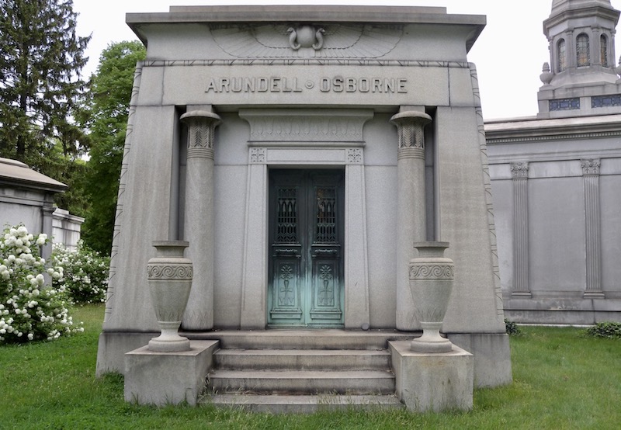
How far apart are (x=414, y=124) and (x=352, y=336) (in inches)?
125

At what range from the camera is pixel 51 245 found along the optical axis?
50.0 feet

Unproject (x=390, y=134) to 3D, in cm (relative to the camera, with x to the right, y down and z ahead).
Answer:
(122, -123, 811)

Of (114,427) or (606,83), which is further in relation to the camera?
(606,83)

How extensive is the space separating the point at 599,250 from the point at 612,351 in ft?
18.1

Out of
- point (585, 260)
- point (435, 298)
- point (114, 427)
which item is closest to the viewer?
point (114, 427)

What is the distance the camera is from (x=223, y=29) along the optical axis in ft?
26.2

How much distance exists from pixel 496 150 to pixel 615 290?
5.30 meters

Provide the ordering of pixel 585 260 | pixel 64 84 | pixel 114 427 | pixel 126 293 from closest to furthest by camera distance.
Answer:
pixel 114 427
pixel 126 293
pixel 585 260
pixel 64 84

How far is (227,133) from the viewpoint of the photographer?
8117 mm

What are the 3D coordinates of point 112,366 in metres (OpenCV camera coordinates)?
(-2.69, 2.06, 7.21)

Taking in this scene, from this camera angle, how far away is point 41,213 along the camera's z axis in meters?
14.4

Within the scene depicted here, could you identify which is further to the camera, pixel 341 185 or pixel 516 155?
pixel 516 155

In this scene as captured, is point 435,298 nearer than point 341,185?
Yes

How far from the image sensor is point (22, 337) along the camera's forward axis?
34.1 ft

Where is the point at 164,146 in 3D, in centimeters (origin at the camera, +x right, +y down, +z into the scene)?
(-212, -100, 773)

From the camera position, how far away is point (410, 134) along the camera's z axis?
778cm

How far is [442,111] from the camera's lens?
7.82 m

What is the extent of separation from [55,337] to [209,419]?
637 cm

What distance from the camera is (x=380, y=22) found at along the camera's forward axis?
7797 millimetres

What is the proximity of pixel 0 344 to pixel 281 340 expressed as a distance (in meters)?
6.22

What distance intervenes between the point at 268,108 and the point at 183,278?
9.85 ft

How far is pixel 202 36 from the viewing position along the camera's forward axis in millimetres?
8016
